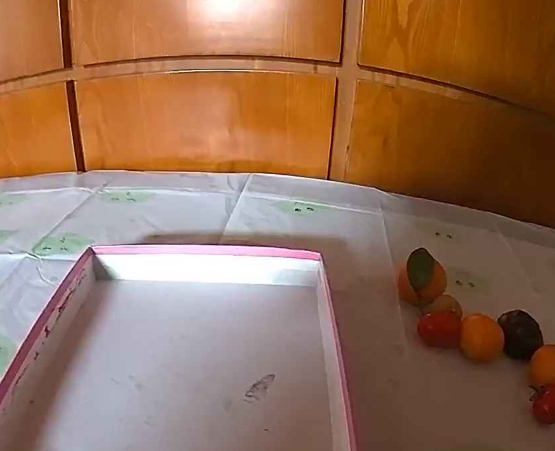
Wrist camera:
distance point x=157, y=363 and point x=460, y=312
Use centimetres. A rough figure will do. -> 24 centimeters
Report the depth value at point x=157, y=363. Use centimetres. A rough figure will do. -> 24 centimeters
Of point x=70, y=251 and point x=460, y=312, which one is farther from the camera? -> Point x=70, y=251
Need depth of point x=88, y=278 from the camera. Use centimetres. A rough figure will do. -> 30 centimeters
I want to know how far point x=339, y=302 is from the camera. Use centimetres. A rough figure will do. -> 32 centimeters
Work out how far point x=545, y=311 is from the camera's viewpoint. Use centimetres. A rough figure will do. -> 35 centimeters
